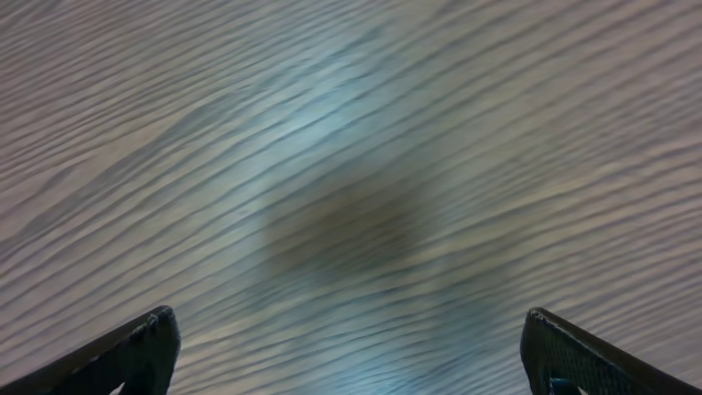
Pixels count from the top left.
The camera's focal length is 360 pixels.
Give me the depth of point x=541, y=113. 8 inches
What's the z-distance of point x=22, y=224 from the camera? 8 inches
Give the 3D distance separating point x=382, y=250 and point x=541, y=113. 5 inches
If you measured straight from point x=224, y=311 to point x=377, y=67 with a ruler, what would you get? 6 inches
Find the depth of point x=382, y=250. 8 inches
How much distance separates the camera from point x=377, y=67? 8 inches
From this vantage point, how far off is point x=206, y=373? 8 inches
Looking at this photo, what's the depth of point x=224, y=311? 8 inches
